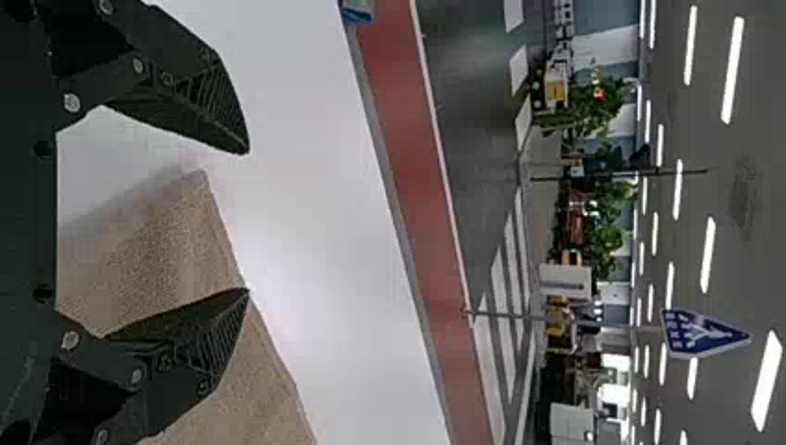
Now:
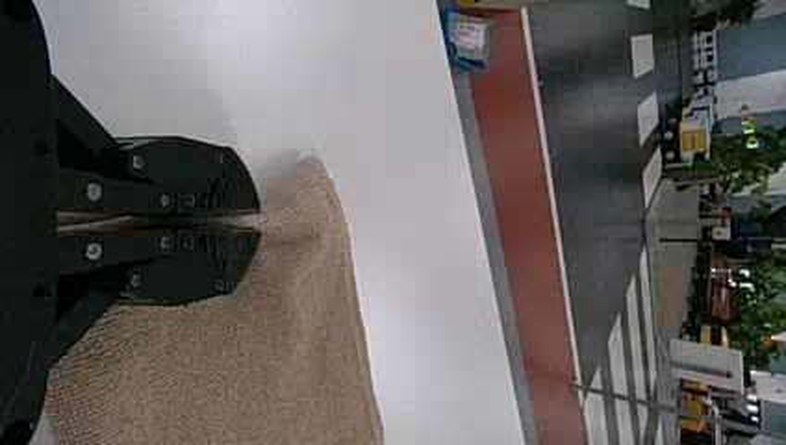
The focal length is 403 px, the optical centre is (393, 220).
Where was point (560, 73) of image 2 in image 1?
[441, 23]
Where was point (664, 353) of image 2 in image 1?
[535, 275]
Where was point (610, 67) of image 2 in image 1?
[485, 20]
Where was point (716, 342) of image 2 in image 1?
[573, 262]
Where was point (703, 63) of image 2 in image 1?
[562, 19]
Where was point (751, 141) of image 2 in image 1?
[597, 91]
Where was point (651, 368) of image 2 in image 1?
[525, 288]
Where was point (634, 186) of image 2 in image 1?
[509, 132]
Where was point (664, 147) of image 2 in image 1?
[532, 96]
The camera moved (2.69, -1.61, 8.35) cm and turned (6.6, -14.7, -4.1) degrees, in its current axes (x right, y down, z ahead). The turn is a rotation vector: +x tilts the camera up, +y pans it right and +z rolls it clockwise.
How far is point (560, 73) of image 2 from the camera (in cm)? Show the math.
In image 1: (441, 23)
Lens distortion: small
Corrected for the turn = (441, 23) rotated by (-6.6, 14.7, 4.1) degrees = (560, 74)
Shift in y = 74 - 73 = 1 px, too small to triangulate
Depth by eye ~ 319.9 cm
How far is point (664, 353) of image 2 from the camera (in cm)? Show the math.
In image 1: (535, 275)
Lens distortion: small
Corrected for the turn = (535, 275) rotated by (-6.6, 14.7, 4.1) degrees = (665, 351)
Shift in y = 351 - 353 = -2 px, too small to triangulate
Depth by eye ~ 648.5 cm
